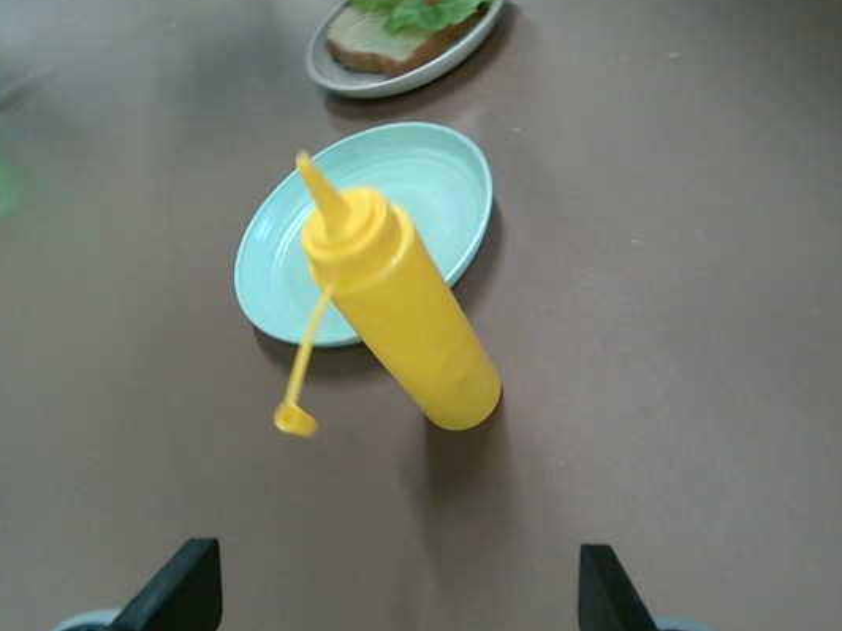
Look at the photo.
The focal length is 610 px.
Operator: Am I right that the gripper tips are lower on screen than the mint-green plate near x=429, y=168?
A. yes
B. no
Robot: A.
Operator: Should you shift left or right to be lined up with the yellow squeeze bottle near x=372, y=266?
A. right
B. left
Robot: B.
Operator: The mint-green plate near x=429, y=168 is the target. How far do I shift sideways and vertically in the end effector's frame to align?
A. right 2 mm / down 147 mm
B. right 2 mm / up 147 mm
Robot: B.
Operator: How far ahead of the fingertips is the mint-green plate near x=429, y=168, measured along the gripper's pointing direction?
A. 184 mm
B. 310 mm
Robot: B.
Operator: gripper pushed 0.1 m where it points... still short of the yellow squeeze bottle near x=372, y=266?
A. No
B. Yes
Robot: A.
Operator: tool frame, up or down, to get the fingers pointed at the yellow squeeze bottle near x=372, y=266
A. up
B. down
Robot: A.
